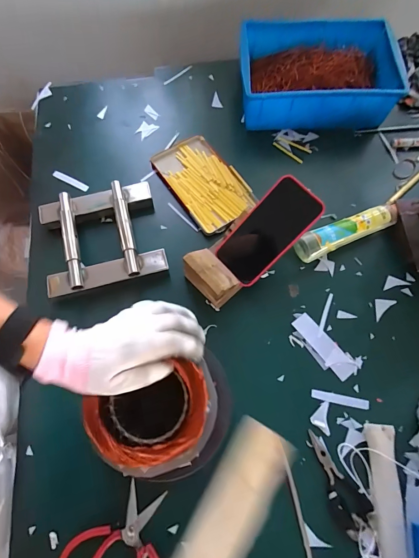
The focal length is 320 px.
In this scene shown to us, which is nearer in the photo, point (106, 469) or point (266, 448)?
point (266, 448)

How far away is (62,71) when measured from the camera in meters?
1.145

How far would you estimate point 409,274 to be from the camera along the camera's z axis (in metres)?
0.549

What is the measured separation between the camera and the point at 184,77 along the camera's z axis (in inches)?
27.84

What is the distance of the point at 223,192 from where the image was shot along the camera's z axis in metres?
0.601

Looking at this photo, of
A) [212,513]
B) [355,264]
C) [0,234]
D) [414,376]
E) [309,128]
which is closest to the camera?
[212,513]

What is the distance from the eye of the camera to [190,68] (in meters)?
0.710

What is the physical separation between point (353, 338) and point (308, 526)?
0.264 meters

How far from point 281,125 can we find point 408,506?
0.639 metres

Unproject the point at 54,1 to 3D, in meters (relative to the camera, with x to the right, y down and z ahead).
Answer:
(-0.448, -0.798, 0.918)

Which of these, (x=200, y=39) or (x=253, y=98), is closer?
(x=253, y=98)

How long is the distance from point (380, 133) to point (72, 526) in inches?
32.94

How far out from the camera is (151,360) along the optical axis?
30.6cm

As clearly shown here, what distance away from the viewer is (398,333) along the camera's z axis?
51.1cm

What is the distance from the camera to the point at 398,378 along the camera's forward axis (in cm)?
48.5

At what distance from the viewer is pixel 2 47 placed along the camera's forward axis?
105.9 centimetres

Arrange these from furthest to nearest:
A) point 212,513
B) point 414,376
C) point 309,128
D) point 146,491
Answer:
point 309,128 > point 414,376 > point 146,491 > point 212,513

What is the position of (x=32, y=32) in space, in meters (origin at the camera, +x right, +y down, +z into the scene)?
(-0.563, -0.783, 1.006)

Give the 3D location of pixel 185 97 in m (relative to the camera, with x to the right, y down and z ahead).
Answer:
(-0.054, -0.390, 0.700)

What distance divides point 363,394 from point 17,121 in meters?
1.189

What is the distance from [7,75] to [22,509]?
4.487 ft

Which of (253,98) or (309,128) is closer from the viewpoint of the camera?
(253,98)

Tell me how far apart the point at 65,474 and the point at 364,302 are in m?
0.513
